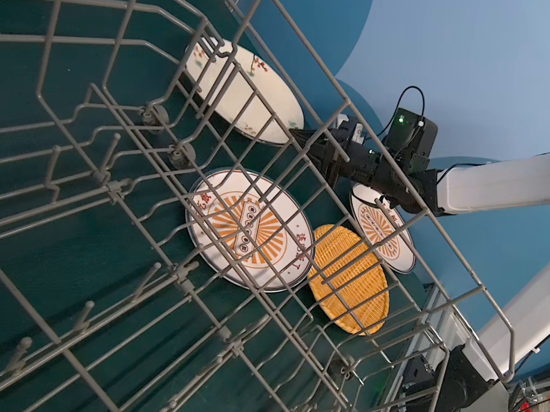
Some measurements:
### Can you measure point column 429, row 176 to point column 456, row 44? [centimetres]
About 25.5 centimetres.

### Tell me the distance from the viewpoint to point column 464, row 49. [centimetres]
About 58.1 centimetres.

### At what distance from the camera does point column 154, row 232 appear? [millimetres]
About 419 millimetres.

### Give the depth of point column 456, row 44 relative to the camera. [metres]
About 0.587 metres.

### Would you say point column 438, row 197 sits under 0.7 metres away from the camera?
Yes.

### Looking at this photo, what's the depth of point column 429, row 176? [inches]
About 19.5 inches.

